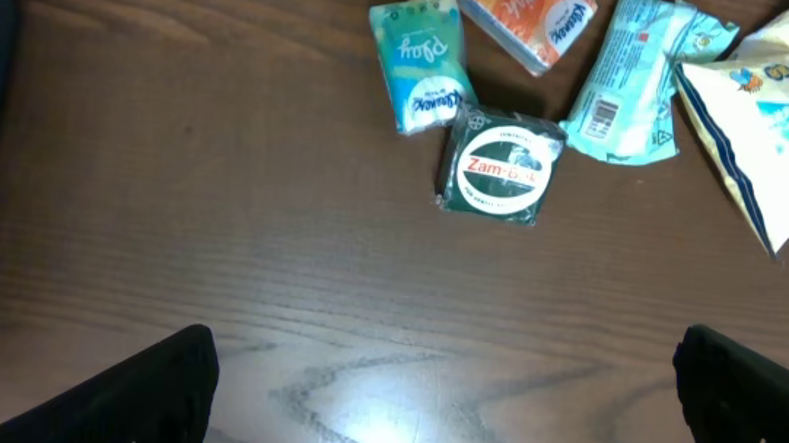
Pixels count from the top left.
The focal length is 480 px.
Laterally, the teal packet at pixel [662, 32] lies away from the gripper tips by 13.6cm to the right.
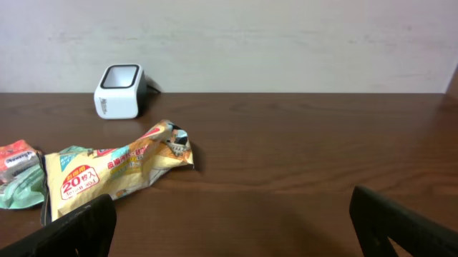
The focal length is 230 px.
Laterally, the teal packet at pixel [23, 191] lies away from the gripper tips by 25.8cm to the left.
